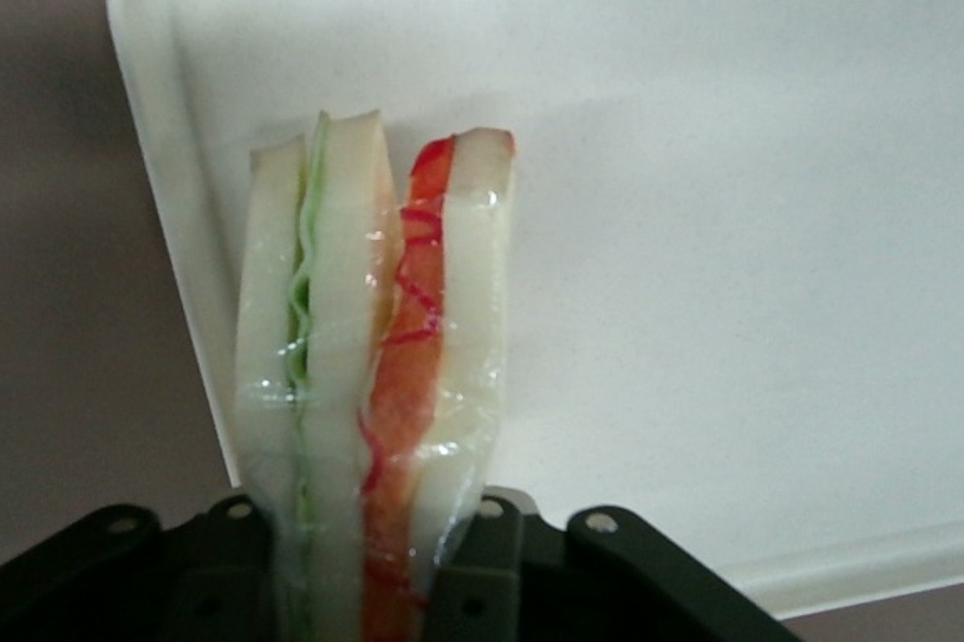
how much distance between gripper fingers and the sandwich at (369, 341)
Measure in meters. Roughly 0.065 meters
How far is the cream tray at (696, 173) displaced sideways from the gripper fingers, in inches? Right 3.5 inches
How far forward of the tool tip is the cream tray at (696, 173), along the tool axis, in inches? Roughly 1.3 inches
